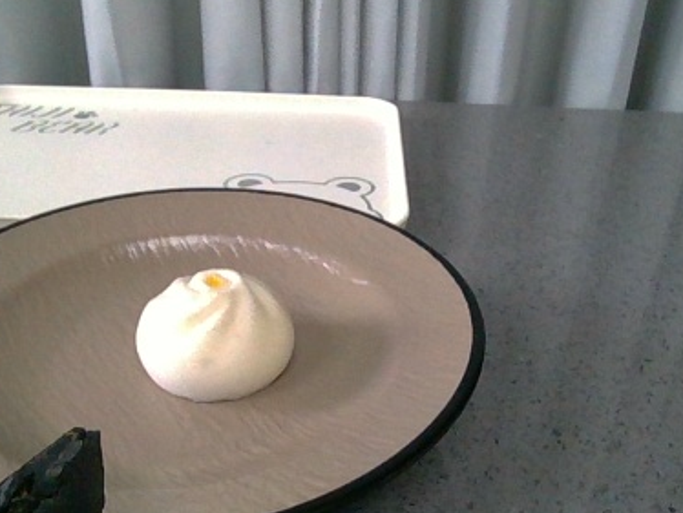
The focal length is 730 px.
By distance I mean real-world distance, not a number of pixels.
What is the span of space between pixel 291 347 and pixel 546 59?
535mm

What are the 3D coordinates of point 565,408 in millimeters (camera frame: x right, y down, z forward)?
(93, 63, 303)

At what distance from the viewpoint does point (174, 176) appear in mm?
515

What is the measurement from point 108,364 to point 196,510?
109mm

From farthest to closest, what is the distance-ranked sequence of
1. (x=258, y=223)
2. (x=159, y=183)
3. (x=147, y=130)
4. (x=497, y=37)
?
(x=497, y=37) → (x=147, y=130) → (x=159, y=183) → (x=258, y=223)

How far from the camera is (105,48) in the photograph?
2.236 ft

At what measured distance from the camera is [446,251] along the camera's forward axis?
42.8 centimetres

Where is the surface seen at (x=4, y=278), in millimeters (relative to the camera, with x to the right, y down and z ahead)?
(-142, 9, 301)

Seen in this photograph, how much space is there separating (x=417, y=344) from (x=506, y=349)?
0.278ft

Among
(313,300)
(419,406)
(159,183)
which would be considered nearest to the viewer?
(419,406)

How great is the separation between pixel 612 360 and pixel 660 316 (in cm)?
5.4

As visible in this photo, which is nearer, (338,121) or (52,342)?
(52,342)

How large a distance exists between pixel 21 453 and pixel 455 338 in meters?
0.154

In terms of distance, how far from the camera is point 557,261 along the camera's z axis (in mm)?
419

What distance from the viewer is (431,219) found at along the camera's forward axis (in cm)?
46.7

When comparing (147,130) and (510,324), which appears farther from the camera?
(147,130)

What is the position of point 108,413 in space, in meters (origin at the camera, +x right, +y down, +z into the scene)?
(-0.085, 0.057, 0.259)

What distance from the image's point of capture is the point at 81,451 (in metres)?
0.089

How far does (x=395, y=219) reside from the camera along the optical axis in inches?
17.16

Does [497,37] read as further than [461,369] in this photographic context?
Yes

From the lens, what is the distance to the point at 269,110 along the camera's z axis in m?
0.644

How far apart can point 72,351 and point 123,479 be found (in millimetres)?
82

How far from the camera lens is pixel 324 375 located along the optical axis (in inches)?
10.99
